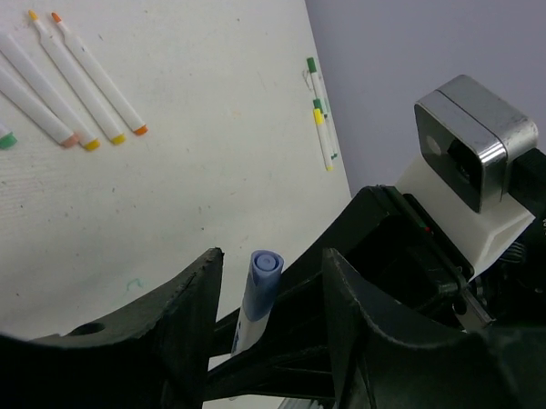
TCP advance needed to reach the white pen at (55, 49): 18.3 cm.
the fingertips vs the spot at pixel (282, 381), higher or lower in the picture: Higher.
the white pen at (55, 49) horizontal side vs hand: Left.
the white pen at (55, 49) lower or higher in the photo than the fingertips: Higher.
